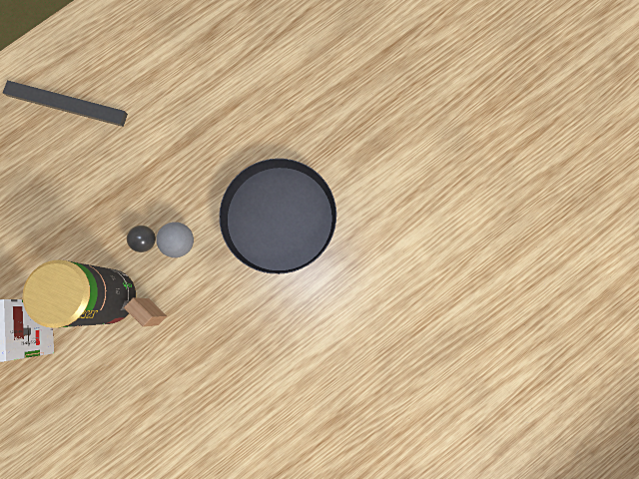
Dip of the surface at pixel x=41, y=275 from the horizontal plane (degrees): 1°
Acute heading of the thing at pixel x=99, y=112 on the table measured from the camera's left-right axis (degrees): 16°
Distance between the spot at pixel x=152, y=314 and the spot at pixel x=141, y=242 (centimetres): 8.7cm
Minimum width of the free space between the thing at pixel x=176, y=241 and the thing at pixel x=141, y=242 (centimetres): 0.5cm
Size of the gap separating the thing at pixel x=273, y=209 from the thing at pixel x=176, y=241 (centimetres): 3.5cm
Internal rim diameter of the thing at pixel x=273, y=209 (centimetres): 13.7cm
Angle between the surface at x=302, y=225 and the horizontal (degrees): 0°
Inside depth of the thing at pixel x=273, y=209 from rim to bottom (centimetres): 2.1cm
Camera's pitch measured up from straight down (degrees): 8°
